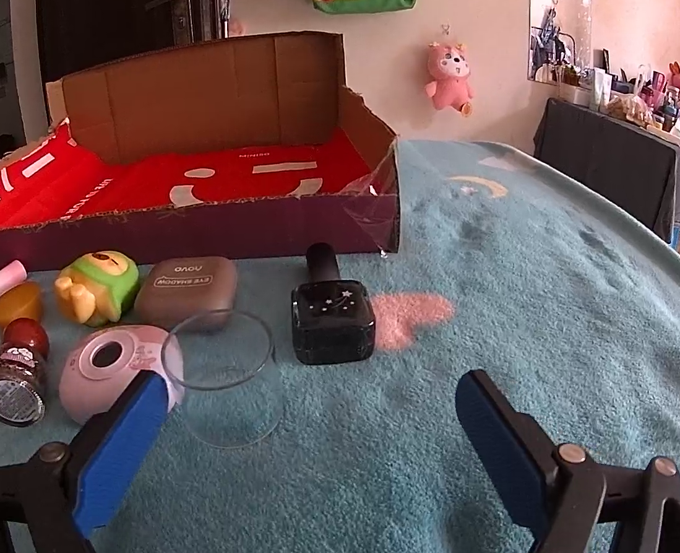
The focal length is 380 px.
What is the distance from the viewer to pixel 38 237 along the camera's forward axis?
18.3 centimetres

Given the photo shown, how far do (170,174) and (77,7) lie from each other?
1094 millimetres

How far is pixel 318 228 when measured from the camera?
210 mm

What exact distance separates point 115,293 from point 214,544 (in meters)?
0.124

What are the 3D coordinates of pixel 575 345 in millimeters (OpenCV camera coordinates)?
(114, 34, 156)

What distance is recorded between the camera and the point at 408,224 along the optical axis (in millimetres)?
261

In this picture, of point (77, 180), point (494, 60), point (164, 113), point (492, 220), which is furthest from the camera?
point (494, 60)

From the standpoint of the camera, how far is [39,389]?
112mm

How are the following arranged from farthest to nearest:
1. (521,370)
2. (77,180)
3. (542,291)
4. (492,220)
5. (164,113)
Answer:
(164,113) > (77,180) > (492,220) > (542,291) > (521,370)

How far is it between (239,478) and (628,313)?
8.26 inches

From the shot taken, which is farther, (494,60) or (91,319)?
(494,60)

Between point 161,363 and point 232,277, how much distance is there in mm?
67

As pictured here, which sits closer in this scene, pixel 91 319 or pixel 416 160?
pixel 91 319

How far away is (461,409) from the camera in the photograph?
104 mm

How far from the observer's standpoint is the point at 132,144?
1.310 ft

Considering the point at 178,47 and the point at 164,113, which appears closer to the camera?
the point at 178,47

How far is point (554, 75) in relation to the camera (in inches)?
43.92

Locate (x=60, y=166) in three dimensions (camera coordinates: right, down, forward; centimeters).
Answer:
(-32.0, -12.7, 33.7)

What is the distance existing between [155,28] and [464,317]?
1059 mm

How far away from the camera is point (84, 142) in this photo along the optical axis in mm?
383

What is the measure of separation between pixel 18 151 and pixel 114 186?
0.124m

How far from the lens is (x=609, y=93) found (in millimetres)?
1005

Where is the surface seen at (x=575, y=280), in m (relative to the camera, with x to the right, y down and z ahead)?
(0.145, 0.003, 0.201)
